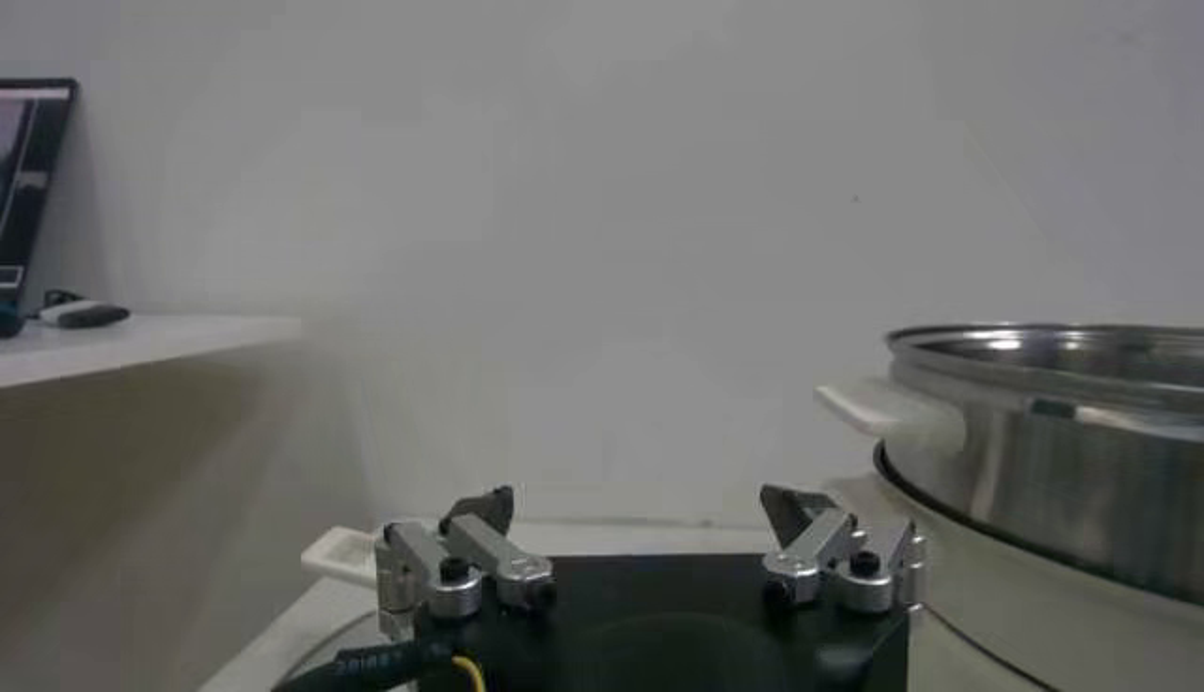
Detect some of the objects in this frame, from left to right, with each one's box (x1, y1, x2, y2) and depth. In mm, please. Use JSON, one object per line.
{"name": "white cooking pot", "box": [816, 380, 1204, 692], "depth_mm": 234}
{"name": "stainless steel steamer pot", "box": [818, 323, 1204, 604], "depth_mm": 223}

